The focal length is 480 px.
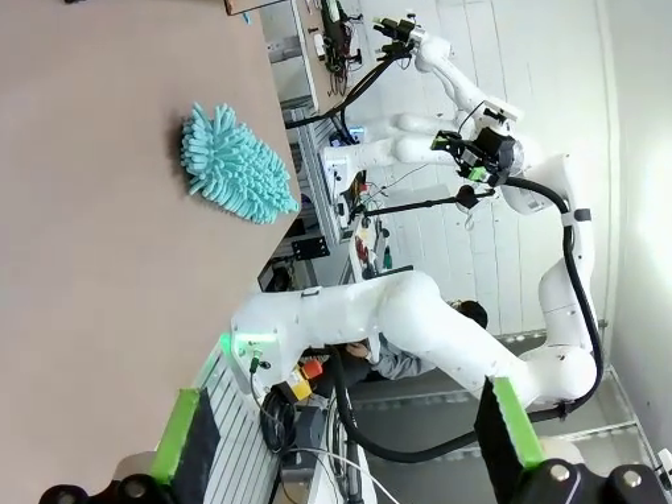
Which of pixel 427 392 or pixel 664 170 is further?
pixel 427 392

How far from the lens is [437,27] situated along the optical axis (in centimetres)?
330.8

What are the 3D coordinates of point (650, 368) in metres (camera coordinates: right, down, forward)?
(2.515, 0.912, 3.183)

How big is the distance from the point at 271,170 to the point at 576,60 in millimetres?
3477

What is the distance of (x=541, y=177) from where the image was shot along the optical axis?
91.4 centimetres

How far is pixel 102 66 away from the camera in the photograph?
0.390 metres

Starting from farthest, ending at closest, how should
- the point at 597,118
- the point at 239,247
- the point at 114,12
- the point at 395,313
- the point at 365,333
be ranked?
the point at 597,118 → the point at 365,333 → the point at 395,313 → the point at 239,247 → the point at 114,12

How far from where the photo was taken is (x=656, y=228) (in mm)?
2956

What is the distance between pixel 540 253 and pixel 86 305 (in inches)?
158.12

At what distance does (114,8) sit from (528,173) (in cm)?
82.0

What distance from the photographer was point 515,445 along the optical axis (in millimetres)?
104

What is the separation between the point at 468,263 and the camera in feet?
13.085

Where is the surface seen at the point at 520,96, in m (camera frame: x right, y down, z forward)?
(1.434, -1.225, 3.431)

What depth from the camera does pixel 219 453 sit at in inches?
30.15

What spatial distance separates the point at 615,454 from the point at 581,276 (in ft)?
10.709

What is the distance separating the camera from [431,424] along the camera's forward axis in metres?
3.374

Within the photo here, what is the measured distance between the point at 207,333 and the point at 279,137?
18.89 inches

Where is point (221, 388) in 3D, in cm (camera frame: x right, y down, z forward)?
(-20.7, 24.4, 82.1)

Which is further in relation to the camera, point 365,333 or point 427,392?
point 427,392

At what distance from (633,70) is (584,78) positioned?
45.4 cm

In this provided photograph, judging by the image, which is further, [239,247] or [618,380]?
[618,380]

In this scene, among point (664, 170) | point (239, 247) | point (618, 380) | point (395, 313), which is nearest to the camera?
point (239, 247)

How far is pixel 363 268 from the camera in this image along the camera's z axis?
242.1cm
